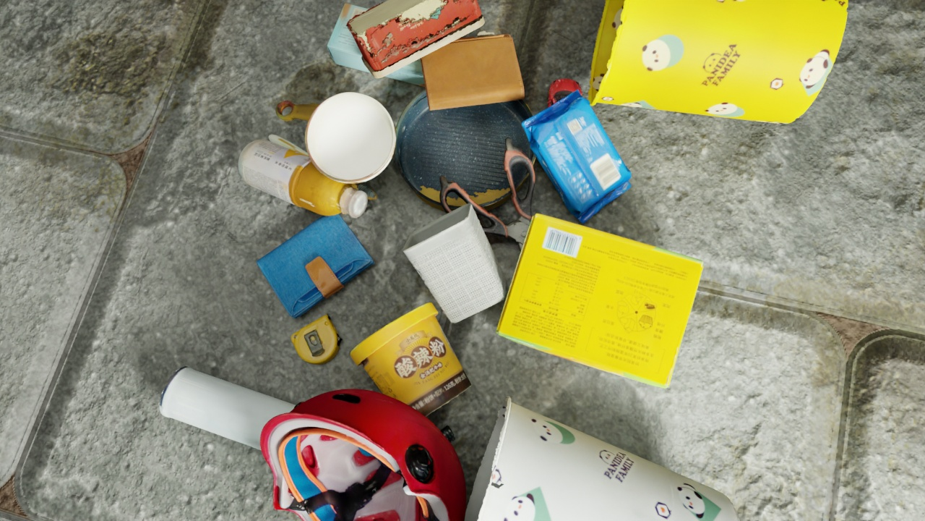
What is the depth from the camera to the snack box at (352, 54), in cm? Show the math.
Edges: (327, 44), (422, 71)
Real span across the view ≈ 14.5 cm
Span in pixels = √((422 − 327)² + (71 − 44)²) = 99 px
Focal length ≈ 660 px
Depth = focal length × real span ÷ span in pixels = 660 × 14.5 ÷ 99 = 96.7 cm
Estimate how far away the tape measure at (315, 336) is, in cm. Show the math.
Edges: (297, 353), (337, 331)
Real span across the view ≈ 6.0 cm
Span in pixels = √((337 − 297)² + (353 − 331)²) = 46 px
Depth = focal length × real span ÷ span in pixels = 660 × 6.0 ÷ 46 = 86.1 cm
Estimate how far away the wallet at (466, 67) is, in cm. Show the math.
Edges: (424, 78), (519, 66)
Real span across the view ≈ 13.0 cm
Span in pixels = √((519 − 424)² + (78 − 66)²) = 96 px
Depth = focal length × real span ÷ span in pixels = 660 × 13.0 ÷ 96 = 89.4 cm
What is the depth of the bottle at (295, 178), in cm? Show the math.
Edges: (240, 153), (366, 208)
Real span across the view ≈ 18.6 cm
Span in pixels = √((366 − 240)² + (208 − 153)²) = 137 px
Depth = focal length × real span ÷ span in pixels = 660 × 18.6 ÷ 137 = 89.6 cm
